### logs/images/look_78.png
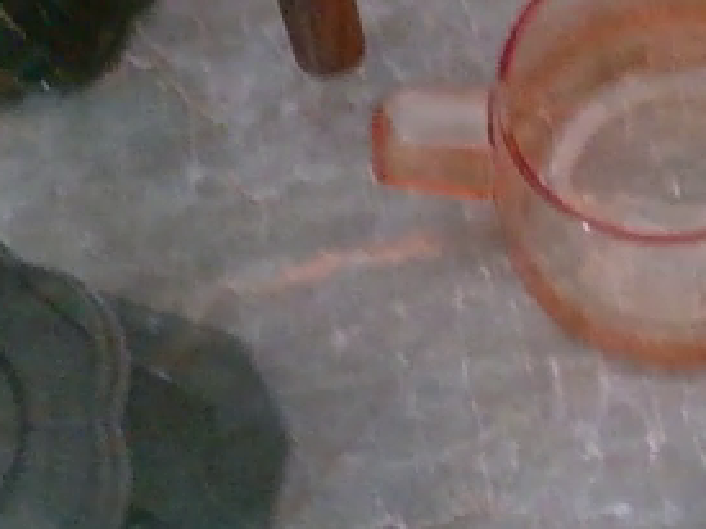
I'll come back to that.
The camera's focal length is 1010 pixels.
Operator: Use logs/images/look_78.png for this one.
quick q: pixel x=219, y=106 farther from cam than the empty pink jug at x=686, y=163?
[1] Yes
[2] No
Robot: [1]
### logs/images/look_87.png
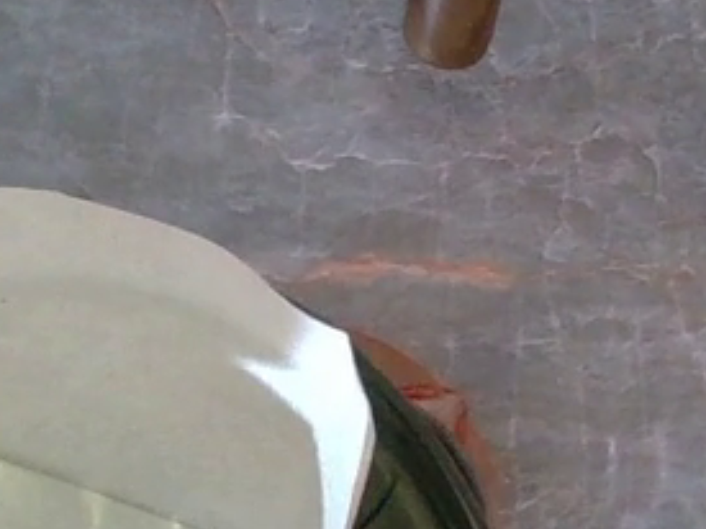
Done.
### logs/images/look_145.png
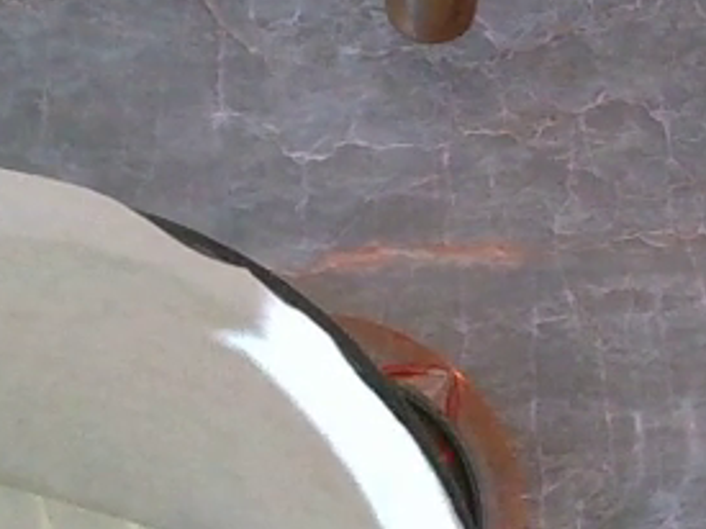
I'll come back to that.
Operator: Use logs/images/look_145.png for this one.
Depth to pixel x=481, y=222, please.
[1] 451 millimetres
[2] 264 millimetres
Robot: [2]
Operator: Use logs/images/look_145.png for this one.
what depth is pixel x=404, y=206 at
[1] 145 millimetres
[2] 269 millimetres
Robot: [2]
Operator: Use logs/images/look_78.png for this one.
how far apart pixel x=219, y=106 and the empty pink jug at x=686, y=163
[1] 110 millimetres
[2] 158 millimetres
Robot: [2]
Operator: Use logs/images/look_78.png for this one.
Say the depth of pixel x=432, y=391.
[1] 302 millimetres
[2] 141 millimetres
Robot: [1]
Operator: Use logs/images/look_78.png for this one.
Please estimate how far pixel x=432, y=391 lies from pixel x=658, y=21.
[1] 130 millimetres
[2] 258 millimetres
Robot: [1]
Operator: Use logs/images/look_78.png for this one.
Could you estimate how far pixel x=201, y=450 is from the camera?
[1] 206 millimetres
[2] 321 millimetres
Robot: [2]
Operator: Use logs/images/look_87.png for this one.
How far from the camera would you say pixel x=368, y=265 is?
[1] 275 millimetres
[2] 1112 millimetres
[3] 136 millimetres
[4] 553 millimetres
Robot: [1]
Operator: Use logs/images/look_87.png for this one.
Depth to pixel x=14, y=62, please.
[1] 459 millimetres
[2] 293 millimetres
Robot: [2]
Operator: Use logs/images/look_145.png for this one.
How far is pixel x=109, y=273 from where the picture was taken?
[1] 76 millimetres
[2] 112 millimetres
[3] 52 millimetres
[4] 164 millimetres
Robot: [2]
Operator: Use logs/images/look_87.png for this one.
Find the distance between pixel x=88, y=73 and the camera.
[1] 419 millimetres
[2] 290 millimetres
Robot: [2]
